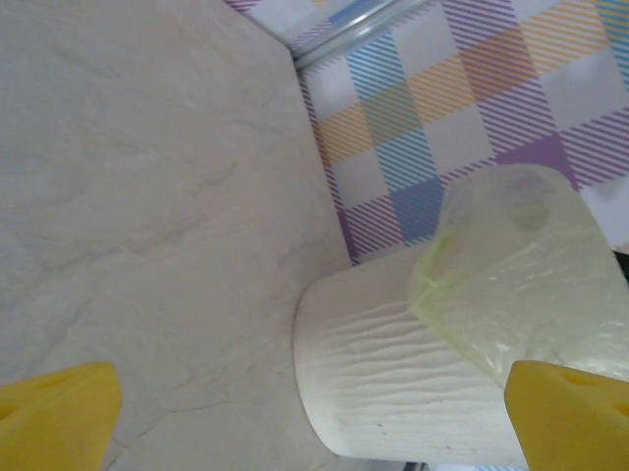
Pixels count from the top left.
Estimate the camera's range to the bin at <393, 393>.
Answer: Roughly 0.353m from the viewpoint.
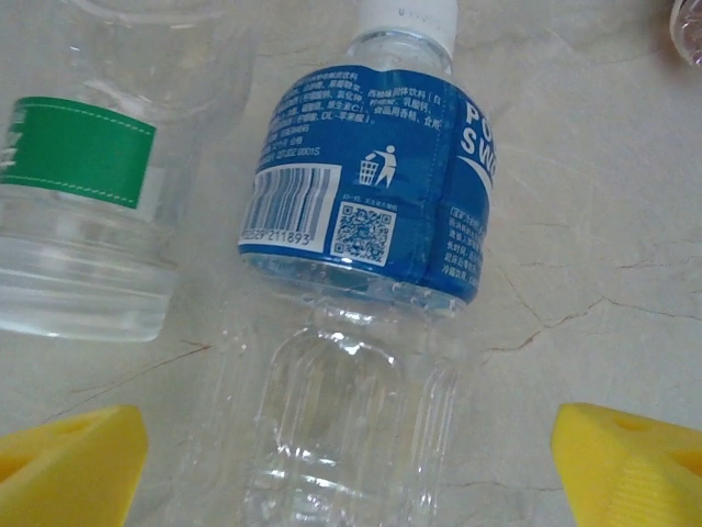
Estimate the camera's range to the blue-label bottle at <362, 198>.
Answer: Roughly 0.091m from the viewpoint.
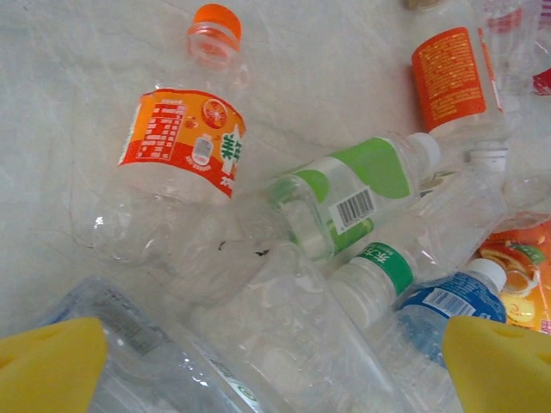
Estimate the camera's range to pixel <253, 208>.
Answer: Roughly 0.229m from the viewpoint.
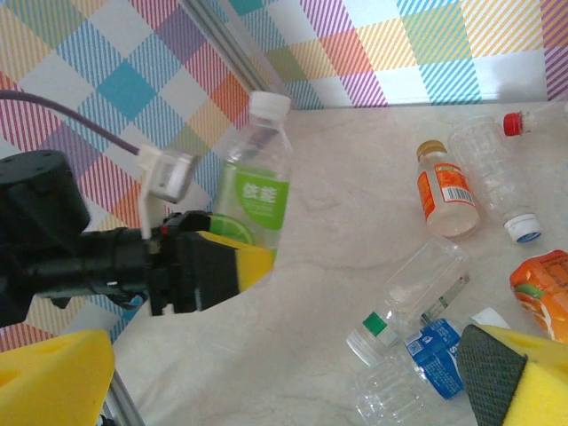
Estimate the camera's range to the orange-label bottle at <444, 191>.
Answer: Roughly 0.419m from the viewpoint.
